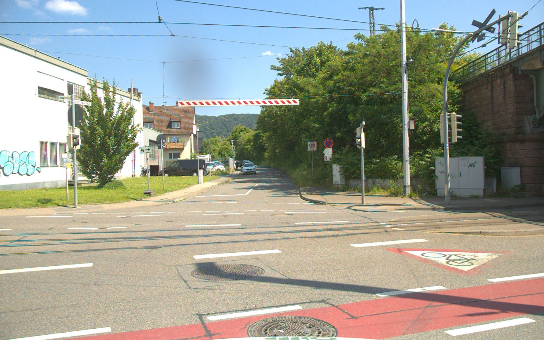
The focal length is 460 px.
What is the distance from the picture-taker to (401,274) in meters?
6.40

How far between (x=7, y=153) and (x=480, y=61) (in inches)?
1041

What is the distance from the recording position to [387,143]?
24.6m

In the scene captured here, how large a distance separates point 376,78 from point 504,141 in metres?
6.94

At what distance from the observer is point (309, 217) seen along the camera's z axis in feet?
46.1

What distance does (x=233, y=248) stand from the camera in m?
8.35

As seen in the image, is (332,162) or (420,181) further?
(332,162)

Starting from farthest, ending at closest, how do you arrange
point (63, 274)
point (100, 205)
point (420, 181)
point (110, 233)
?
point (420, 181), point (100, 205), point (110, 233), point (63, 274)

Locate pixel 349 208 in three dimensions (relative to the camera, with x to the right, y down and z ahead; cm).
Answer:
(295, 157, 1853)

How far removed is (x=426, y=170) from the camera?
21.9 m

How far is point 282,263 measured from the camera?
23.2 feet

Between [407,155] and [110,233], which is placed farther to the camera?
[407,155]

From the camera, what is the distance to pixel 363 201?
19758 mm

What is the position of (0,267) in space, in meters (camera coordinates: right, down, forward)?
(-4.24, 1.47, 7.02)

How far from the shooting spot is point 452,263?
7.00m

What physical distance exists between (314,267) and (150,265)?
2.49 meters

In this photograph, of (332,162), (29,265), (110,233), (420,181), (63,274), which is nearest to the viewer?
(63,274)

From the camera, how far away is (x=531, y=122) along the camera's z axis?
807 inches

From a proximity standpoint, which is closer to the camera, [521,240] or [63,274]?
[63,274]

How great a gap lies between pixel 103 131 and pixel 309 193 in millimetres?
12522

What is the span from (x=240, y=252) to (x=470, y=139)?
20.1 metres

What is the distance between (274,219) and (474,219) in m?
5.45

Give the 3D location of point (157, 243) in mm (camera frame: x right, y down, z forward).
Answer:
(-2342, 1437, 9015)
